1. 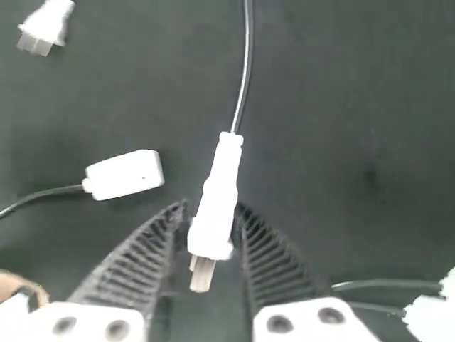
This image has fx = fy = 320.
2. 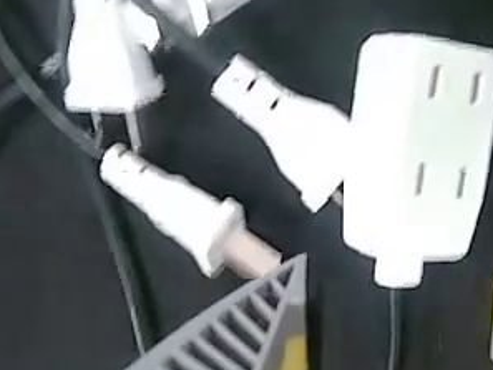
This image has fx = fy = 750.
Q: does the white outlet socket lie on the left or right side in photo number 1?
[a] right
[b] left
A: [b] left
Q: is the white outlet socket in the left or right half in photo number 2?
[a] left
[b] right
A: [b] right
